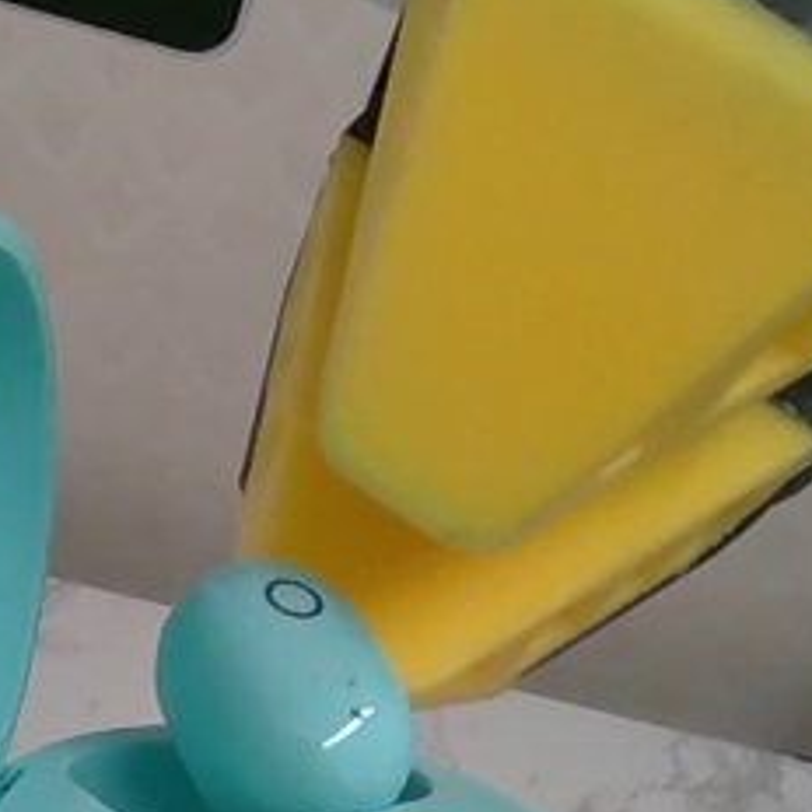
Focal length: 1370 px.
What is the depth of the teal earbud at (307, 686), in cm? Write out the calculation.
True size ≈ 1.5 cm
Edge pixels: (165, 722), (389, 666)
Apparent size = sqrt((389 - 165)^2 + (722 - 666)^2) = 231 px
Distance = focal length * true size / apparent size = 1370 * 1.5 / 231 = 8.9 cm
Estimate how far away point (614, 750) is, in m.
0.655
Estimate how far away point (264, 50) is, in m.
0.658
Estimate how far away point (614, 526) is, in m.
0.114
